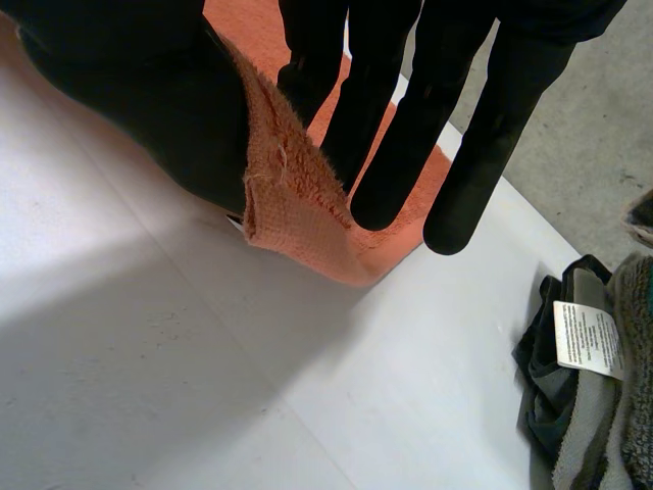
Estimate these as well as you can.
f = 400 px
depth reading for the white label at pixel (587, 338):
9.0 inches.
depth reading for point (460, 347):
9.5 inches.
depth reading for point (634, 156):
19.9 inches.
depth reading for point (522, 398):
9.6 inches.
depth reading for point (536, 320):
12.4 inches.
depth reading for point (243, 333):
6.3 inches.
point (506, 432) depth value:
8.5 inches.
